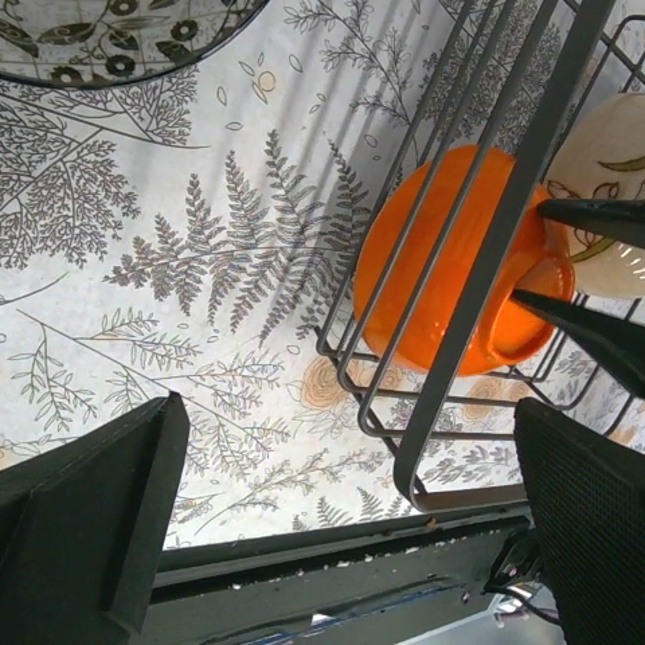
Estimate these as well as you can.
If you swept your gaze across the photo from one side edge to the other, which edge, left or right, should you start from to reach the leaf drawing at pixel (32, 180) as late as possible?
right
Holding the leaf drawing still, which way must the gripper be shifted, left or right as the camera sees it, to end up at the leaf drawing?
left
